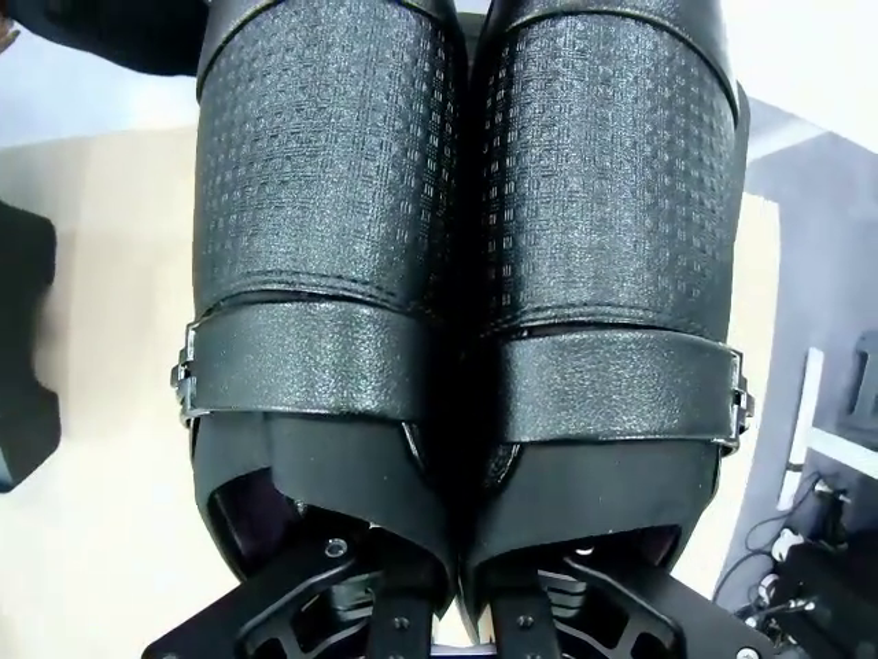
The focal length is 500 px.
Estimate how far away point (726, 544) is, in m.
0.295
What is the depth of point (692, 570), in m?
0.294
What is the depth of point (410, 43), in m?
0.107
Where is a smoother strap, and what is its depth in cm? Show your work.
Location: (297, 357)
Edges: (297, 412), (299, 302)
Span in the image = √((299 − 297)² + (412 − 302)²) = 110 px
Real span ≈ 2.3 cm
Distance = focal length × real span ÷ span in the image = 500 × 2.3 ÷ 110 = 10.5 cm
